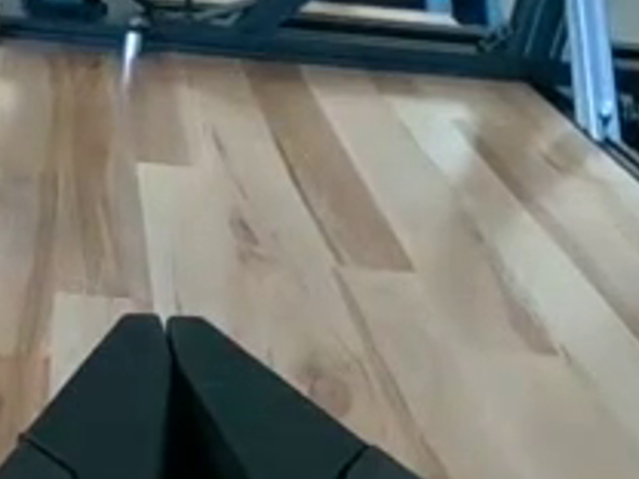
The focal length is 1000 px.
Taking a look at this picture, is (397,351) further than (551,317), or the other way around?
(551,317)

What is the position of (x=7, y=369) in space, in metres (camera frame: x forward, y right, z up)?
(0.371, -0.119, -0.051)

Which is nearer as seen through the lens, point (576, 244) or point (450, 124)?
point (576, 244)

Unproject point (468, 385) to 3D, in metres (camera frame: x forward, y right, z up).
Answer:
(0.433, 0.058, -0.059)

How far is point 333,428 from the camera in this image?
8.1 centimetres

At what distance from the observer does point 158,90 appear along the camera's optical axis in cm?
66.3

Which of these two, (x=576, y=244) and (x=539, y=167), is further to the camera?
(x=539, y=167)

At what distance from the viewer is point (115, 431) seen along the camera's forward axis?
0.246ft

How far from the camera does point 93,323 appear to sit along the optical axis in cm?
41.0

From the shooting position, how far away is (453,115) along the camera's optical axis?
0.719 meters

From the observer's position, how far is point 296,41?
2.518 feet

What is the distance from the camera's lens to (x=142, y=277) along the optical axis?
0.451 metres

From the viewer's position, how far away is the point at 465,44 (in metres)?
0.823

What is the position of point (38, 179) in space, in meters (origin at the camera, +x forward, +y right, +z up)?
(0.513, -0.149, 0.032)

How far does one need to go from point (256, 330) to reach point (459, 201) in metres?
0.199

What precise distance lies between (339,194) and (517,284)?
0.108 metres

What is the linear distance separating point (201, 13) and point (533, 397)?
1.472 ft

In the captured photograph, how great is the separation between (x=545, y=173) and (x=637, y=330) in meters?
0.173

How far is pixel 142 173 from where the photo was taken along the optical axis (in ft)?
1.790

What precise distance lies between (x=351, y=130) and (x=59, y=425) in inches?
23.37

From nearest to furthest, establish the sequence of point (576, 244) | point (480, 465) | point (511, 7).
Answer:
1. point (480, 465)
2. point (576, 244)
3. point (511, 7)

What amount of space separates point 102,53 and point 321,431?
26.48 inches

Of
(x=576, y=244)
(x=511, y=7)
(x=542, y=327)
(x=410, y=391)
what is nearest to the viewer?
(x=410, y=391)
